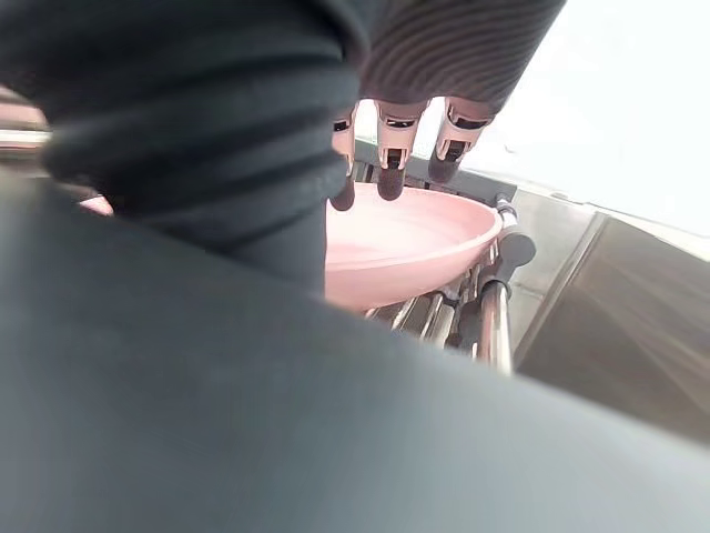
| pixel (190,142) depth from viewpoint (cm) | 4.8 |
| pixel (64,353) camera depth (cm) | 3.0 |
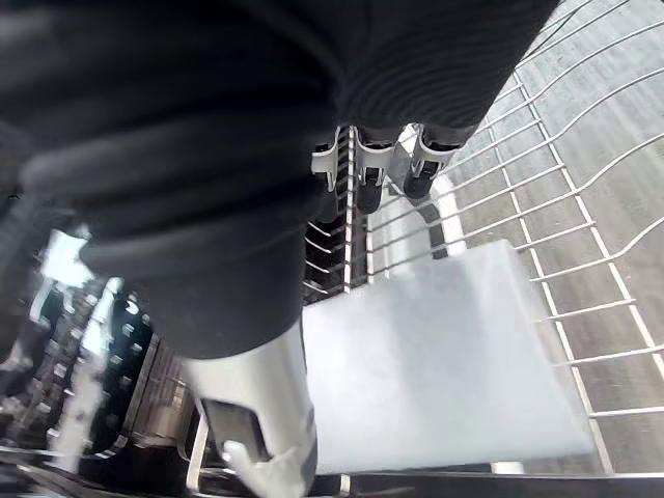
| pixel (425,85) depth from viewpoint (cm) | 6.6 |
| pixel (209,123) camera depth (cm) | 4.1 |
